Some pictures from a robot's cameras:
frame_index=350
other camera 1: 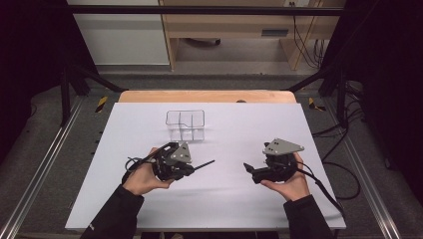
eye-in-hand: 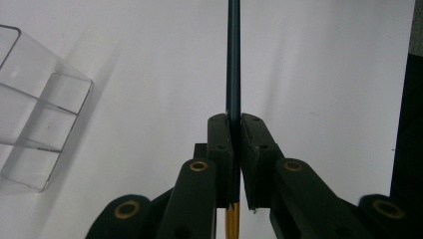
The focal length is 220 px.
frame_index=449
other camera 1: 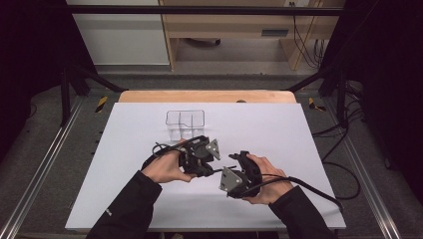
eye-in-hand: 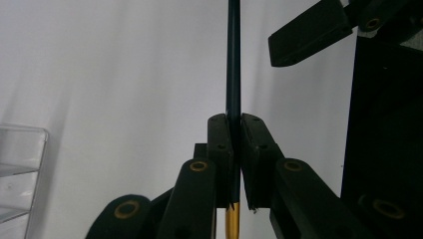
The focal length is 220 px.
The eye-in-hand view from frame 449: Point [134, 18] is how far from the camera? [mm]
237
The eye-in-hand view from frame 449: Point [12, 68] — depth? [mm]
237
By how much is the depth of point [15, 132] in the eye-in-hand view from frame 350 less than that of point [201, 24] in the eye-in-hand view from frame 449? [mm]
61
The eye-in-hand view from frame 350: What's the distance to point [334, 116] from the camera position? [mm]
200
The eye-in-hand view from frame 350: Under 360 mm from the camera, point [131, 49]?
Yes.
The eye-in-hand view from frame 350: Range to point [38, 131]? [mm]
191
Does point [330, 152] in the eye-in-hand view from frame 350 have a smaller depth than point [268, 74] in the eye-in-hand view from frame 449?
Yes.
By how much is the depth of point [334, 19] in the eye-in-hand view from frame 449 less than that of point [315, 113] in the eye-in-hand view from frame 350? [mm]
101
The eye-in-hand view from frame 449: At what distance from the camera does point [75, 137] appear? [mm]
226
